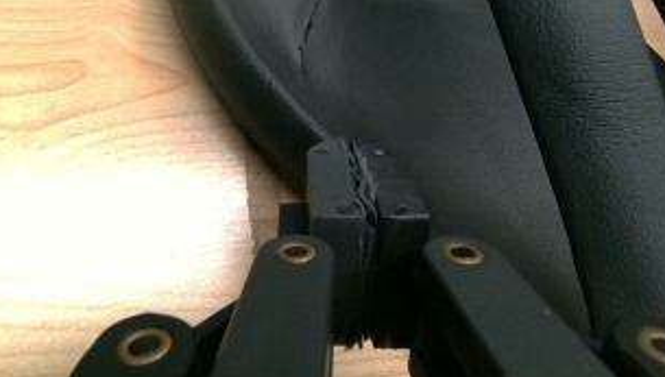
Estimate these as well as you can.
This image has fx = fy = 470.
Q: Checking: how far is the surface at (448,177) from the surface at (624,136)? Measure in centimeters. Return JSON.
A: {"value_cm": 4.0}
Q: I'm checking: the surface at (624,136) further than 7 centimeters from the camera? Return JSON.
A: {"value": true}
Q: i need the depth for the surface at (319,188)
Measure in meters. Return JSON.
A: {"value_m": 0.086}
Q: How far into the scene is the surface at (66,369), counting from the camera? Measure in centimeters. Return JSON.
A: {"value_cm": 10.0}
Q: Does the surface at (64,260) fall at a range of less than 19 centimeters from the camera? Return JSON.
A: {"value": true}
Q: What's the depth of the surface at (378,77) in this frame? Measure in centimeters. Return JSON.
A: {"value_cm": 13.1}
